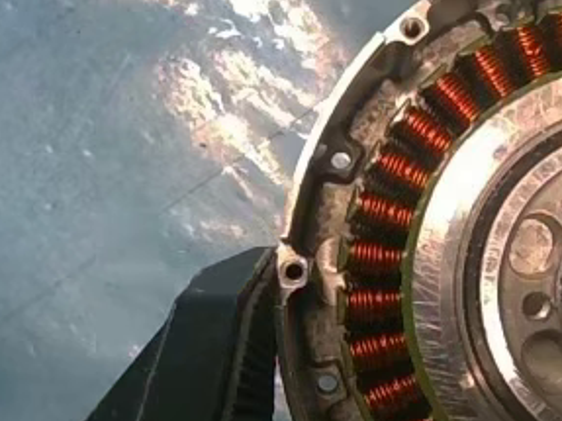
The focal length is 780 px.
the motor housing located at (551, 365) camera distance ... 10 centimetres
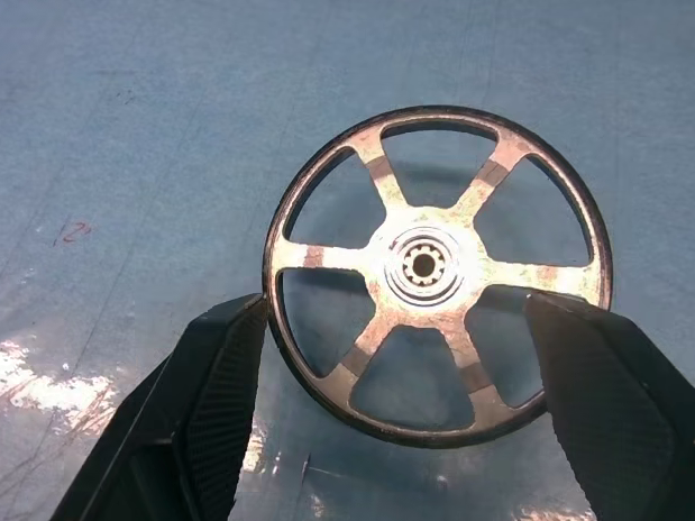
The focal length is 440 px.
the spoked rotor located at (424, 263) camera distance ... 11 centimetres
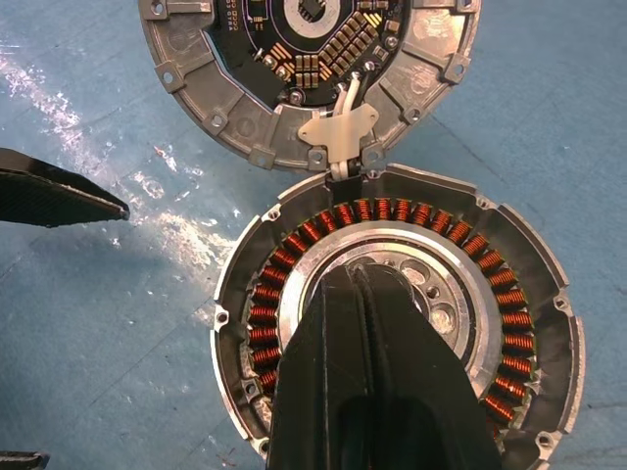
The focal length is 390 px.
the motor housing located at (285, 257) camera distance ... 12 centimetres
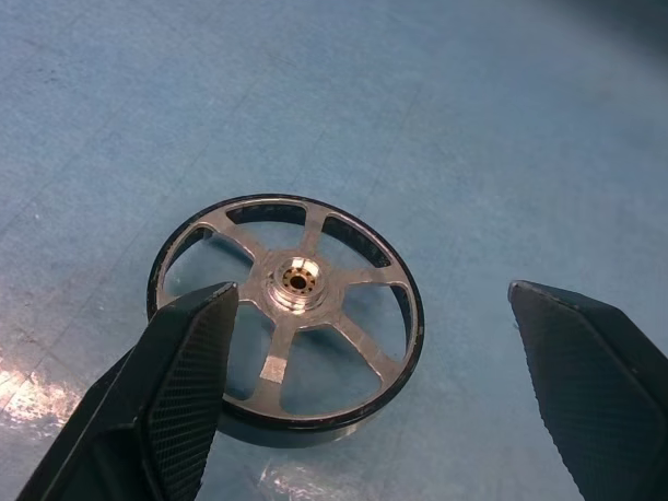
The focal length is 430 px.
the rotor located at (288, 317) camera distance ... 14 centimetres
